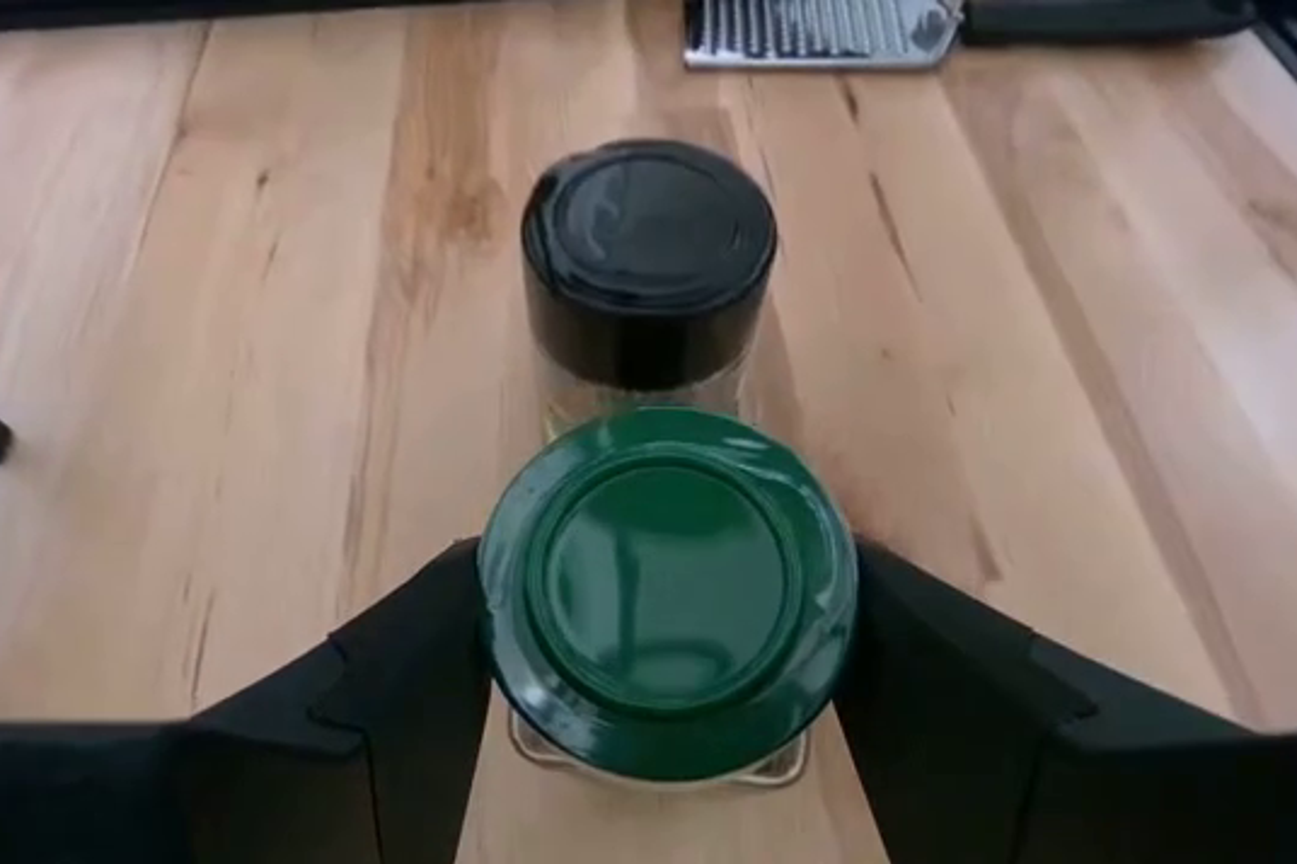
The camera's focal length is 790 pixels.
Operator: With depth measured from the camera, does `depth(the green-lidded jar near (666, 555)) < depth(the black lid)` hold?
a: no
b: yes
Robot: b
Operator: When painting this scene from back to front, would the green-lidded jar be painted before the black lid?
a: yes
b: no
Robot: b
